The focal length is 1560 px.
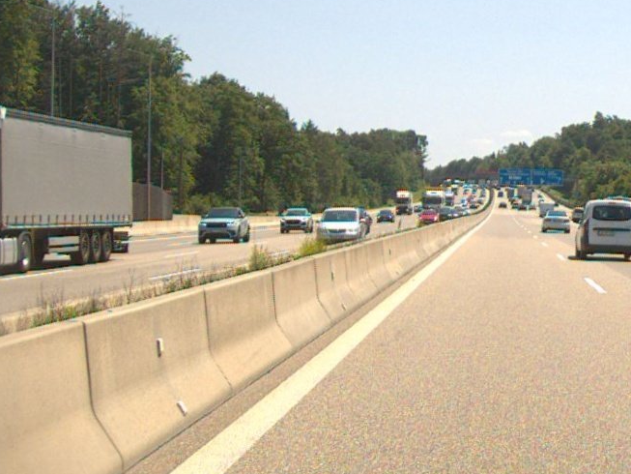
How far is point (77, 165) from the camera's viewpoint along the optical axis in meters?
46.3

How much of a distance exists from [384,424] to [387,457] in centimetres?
128

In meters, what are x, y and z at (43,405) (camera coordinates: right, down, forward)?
(-1.33, 0.80, 8.06)

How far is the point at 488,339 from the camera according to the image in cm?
1769

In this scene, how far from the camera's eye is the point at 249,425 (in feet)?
35.4

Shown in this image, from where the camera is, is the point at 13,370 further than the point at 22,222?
No

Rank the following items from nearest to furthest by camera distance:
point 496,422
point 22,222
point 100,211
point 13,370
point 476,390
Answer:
point 13,370 → point 496,422 → point 476,390 → point 22,222 → point 100,211

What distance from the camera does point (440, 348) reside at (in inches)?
652

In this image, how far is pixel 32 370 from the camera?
789 centimetres

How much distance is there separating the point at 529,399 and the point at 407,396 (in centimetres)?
97

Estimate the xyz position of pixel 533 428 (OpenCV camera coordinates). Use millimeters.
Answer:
(1502, 1255, 10687)

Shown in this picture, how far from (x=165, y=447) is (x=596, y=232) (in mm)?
37222

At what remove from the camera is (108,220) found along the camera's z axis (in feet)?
163

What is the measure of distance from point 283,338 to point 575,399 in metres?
4.22

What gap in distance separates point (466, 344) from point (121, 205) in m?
35.0

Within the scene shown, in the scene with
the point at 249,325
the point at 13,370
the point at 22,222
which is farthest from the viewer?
the point at 22,222

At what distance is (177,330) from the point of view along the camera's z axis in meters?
11.3

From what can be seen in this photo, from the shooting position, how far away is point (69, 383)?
28.0 ft

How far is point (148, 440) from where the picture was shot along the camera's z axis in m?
9.53

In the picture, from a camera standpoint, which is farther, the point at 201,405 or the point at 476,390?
the point at 476,390

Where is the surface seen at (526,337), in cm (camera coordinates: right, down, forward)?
(245, 112, 1813)

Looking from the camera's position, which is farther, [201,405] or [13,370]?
[201,405]

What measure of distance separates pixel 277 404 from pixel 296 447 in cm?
203
